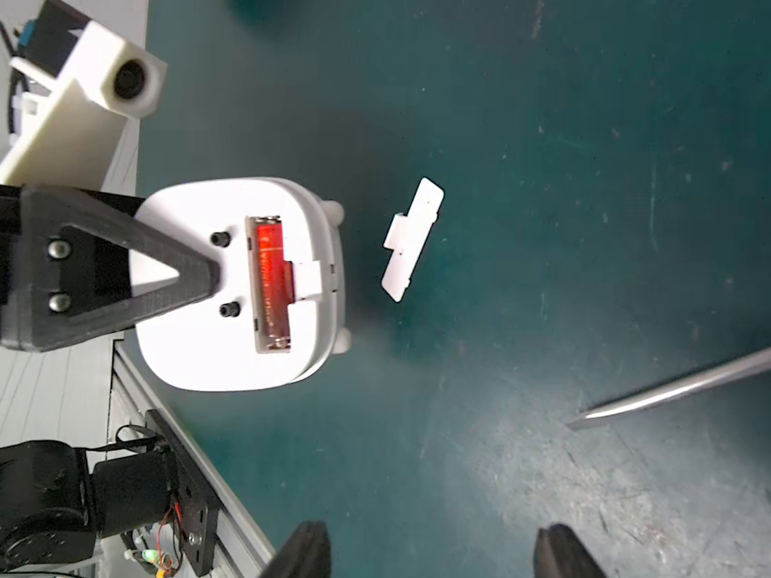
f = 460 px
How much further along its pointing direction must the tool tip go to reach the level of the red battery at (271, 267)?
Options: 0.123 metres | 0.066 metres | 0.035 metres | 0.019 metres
0.123 metres

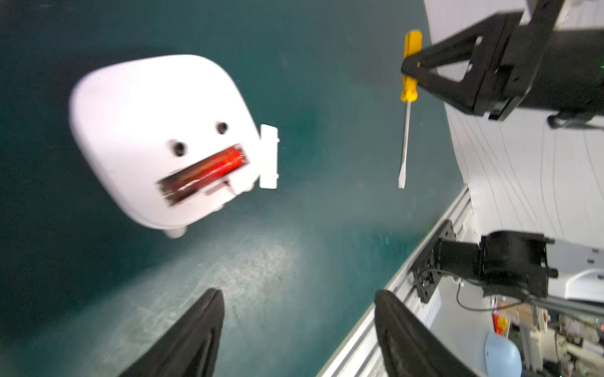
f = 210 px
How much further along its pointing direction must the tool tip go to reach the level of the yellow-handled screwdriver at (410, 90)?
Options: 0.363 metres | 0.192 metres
0.192 metres

